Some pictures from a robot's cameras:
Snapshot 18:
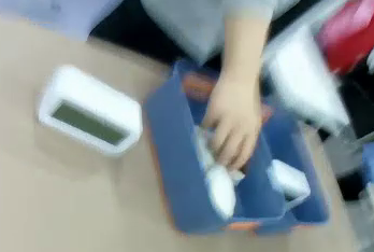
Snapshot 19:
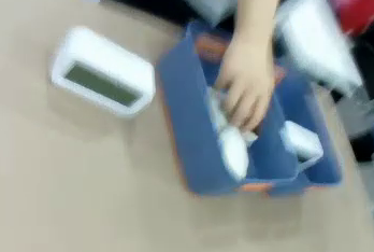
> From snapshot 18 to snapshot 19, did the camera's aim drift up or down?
down
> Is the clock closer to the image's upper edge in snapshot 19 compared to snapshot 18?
yes
